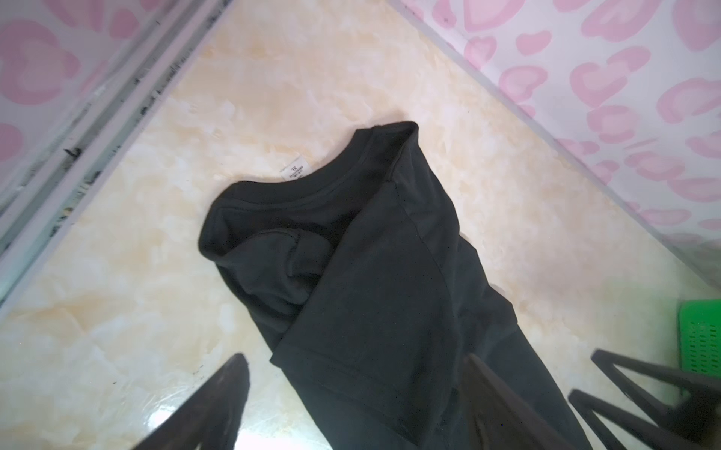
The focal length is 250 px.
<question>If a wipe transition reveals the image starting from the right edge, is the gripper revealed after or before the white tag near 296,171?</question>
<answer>before</answer>
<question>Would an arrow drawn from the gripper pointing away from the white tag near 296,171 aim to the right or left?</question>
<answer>right</answer>
